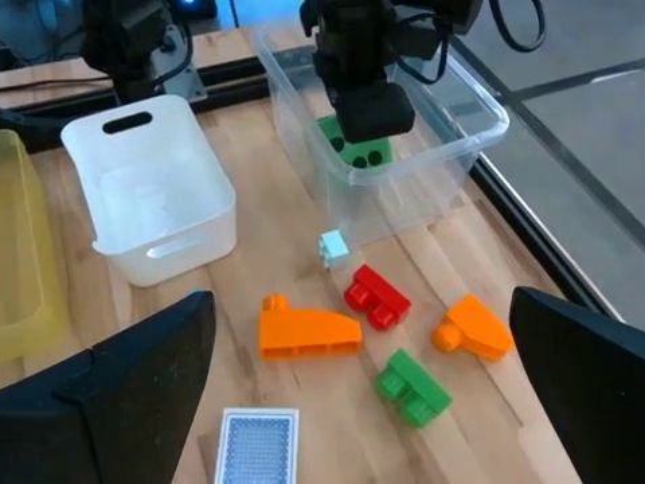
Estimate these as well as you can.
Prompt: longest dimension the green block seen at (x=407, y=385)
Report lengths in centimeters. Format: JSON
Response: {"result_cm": 5.8}

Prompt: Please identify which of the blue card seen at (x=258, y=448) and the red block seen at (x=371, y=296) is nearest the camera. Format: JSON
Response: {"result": "blue card"}

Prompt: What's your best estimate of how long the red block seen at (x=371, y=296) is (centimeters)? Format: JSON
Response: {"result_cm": 6.0}

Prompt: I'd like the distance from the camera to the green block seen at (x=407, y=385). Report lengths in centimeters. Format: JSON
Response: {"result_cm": 39.1}

